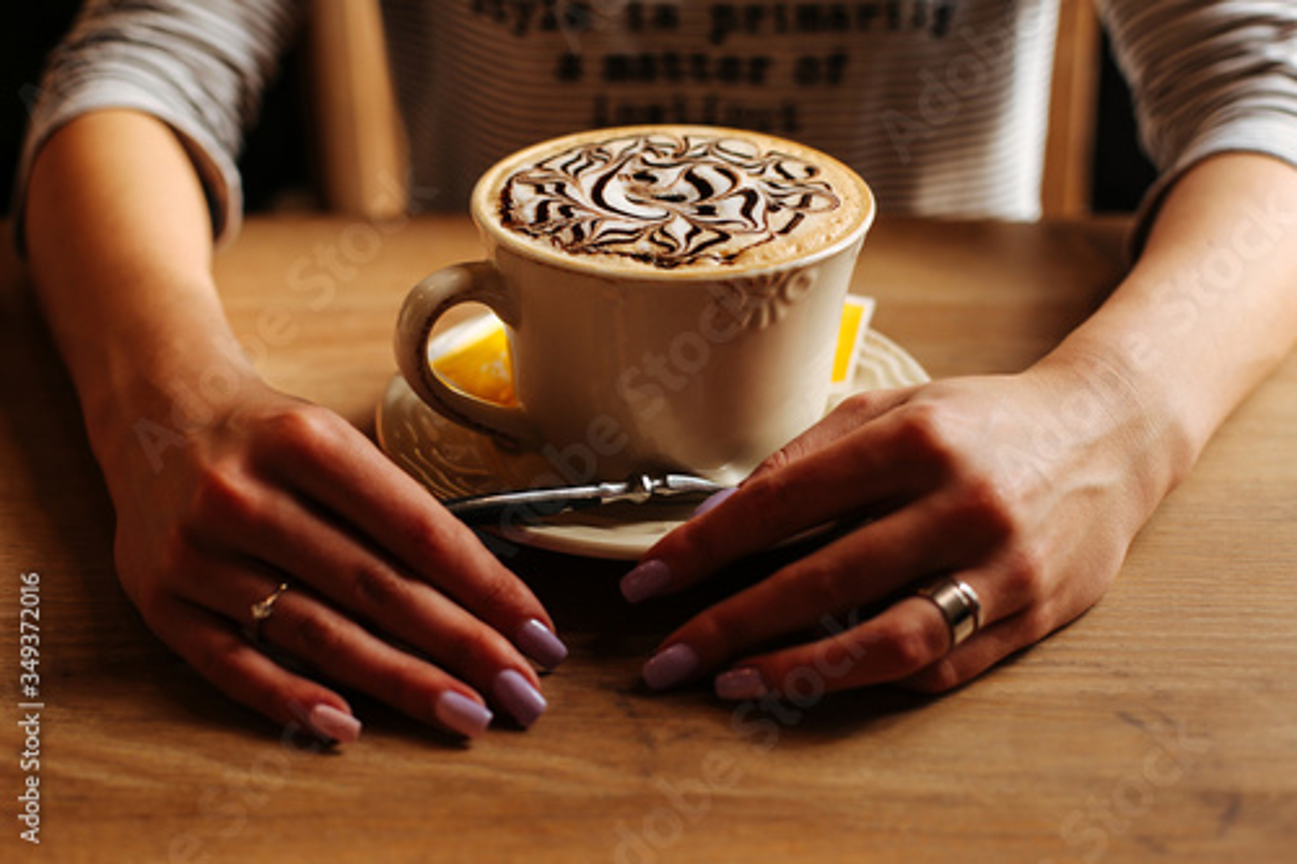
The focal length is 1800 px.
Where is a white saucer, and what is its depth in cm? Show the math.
Position in the image: (504, 465)
Opposite edges: (405, 470), (924, 377)
Size in the image = sqrt((924 - 405)**2 + (470 - 377)**2) = 527 px
Real size ~ 15.6 cm
Distance = focal length * real size / size in the image = 1800 * 15.6 / 527 = 53.3 cm
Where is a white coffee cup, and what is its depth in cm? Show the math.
Position in the image: (652, 297)
Opposite edges: (403, 364), (870, 224)
Size in the image = sqrt((870 - 403)**2 + (364 - 224)**2) = 488 px
Real size ~ 13.8 cm
Distance = focal length * real size / size in the image = 1800 * 13.8 / 488 = 50.9 cm
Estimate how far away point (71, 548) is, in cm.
52.5
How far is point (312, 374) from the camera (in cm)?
61.5
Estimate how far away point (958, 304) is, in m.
0.664
